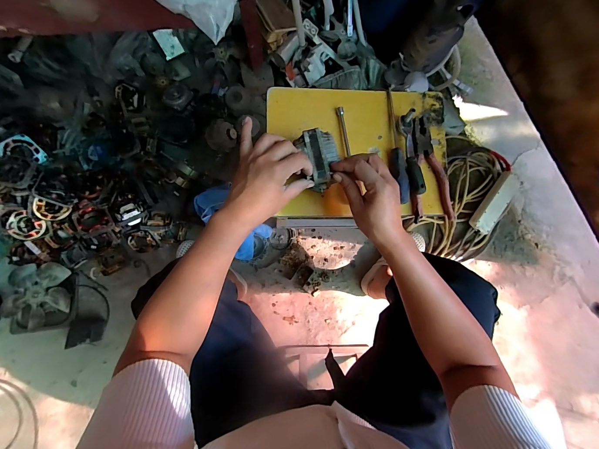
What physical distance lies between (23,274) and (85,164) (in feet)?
1.138

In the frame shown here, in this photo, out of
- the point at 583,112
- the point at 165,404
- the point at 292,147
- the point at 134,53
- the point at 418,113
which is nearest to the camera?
the point at 165,404

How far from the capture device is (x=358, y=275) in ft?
2.955

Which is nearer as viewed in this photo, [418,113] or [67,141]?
[418,113]

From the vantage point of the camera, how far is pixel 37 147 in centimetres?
74.7

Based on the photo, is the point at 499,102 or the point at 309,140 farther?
the point at 499,102

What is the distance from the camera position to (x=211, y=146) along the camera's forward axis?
0.840 m

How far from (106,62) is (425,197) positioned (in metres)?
1.008

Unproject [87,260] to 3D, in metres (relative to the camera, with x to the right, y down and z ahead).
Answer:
(-0.645, 0.109, 0.817)

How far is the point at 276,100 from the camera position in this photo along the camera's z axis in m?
0.482

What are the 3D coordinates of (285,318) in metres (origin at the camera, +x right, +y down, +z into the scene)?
(-0.044, 0.300, 0.858)

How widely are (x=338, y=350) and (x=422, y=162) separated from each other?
24.94 inches

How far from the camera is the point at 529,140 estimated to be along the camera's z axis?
1.045m

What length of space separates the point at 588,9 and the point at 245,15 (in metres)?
0.840

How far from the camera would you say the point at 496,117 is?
1.007 meters

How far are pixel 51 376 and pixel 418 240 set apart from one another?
1169mm

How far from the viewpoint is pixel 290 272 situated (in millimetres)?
880

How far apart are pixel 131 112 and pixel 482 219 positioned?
1205mm

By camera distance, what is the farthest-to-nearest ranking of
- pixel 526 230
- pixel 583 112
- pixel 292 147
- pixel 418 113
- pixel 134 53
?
pixel 526 230 → pixel 134 53 → pixel 583 112 → pixel 418 113 → pixel 292 147

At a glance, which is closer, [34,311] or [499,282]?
[34,311]

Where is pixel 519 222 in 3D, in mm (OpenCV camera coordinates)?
(801, -7, 979)

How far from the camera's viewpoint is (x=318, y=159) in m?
0.393

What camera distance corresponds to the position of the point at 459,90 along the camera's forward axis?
1.020 metres
